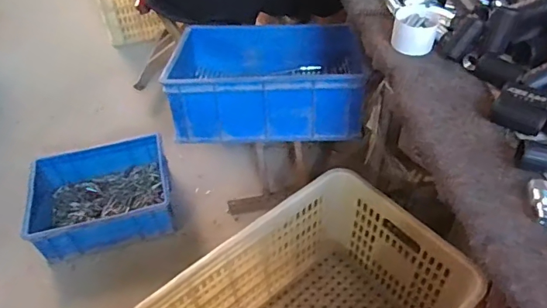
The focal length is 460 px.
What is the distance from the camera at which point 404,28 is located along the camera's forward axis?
2.314 ft

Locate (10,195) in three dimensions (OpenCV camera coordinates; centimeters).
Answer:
(-76.7, 12.1, 135.0)

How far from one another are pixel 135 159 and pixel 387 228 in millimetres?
702

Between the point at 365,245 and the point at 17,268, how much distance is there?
0.833m

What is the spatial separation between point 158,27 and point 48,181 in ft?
2.724

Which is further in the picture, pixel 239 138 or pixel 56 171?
pixel 56 171

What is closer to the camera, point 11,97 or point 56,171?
point 56,171

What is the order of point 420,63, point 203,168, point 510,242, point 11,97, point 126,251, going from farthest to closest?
point 11,97 > point 203,168 > point 126,251 > point 420,63 > point 510,242

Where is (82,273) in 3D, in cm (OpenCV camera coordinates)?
(-46.5, 29.1, 112.6)

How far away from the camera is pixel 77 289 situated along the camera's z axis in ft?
3.717

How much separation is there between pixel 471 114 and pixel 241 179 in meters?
0.812

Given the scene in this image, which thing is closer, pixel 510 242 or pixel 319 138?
pixel 510 242

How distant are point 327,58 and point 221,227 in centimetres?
50.4

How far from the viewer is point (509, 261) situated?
46.4 centimetres

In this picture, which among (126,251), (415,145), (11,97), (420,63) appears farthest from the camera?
(11,97)

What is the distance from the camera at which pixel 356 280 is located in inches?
42.95

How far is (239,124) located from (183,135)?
119mm

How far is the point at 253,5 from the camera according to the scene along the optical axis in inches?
56.26

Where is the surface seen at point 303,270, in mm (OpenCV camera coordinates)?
(71, 277, 1100)

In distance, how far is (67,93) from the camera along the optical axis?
188.8 centimetres

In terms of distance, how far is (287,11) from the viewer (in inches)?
59.24

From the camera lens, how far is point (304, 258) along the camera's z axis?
109.3 centimetres

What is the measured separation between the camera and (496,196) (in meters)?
0.531
